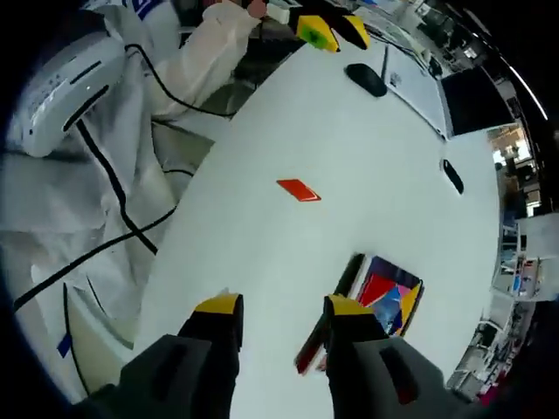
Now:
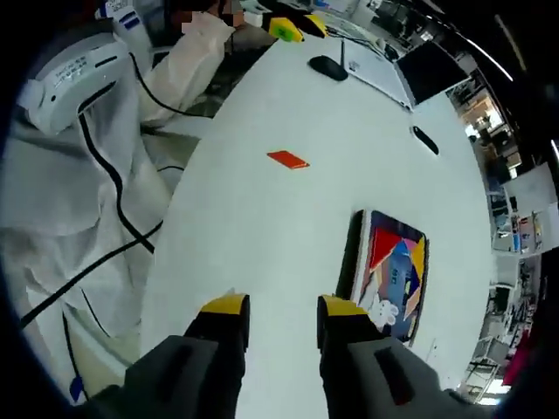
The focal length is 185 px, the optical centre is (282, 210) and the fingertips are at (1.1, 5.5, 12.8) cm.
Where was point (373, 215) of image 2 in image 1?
[373, 261]
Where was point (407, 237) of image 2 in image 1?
[402, 284]
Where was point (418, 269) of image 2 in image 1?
[405, 313]
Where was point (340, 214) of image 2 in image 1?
[339, 255]
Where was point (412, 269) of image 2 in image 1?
[398, 313]
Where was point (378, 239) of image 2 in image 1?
[371, 285]
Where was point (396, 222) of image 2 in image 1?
[396, 268]
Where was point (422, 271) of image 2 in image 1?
[408, 314]
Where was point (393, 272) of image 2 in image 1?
[377, 315]
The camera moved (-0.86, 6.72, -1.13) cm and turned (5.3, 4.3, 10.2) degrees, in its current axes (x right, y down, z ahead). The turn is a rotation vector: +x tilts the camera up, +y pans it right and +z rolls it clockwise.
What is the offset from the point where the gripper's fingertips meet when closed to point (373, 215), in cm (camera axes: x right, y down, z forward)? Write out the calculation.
Same point in image 1: (373, 261)
Lens distortion: too large to triangulate
Depth by eye ≈ 24.8 cm
Right of the camera ≈ 13.3 cm
Down from the camera ≈ 0.6 cm
From the fingertips = (right, down, depth) - fingertips = (13.3, 0.6, 24.8) - (1.1, 5.5, 12.8) = (12.2, -4.9, 12.0) cm
Would closing now pinch that exact spot? no
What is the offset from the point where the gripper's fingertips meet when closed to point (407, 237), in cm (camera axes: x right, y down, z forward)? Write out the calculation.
Same point in image 1: (402, 284)
Lens distortion: too large to triangulate
Depth by eye ≈ 25.5 cm
Right of the camera ≈ 20.8 cm
Down from the camera ≈ 4.5 cm
From the fingertips = (right, down, depth) - fingertips = (20.8, 4.5, 25.5) - (1.1, 5.5, 12.8) = (19.7, -1.0, 12.7) cm
Would closing now pinch that exact spot? no
